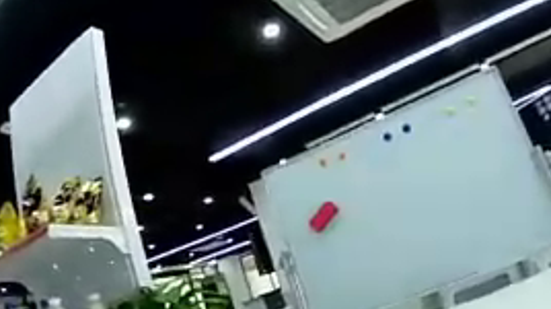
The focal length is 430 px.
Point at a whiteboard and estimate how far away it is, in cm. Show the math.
Position in the image: (441, 188)
Opposite edges: (369, 122), (443, 285)
Apparent size = sqrt((443 - 369)**2 + (285 - 122)**2) = 179 px
Actual size ~ 58.4 cm
Depth = focal length * actual size / apparent size = 430 * 58.4 / 179 = 140.3 cm
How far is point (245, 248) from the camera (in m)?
5.590
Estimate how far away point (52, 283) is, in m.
1.394
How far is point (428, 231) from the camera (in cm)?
129.5
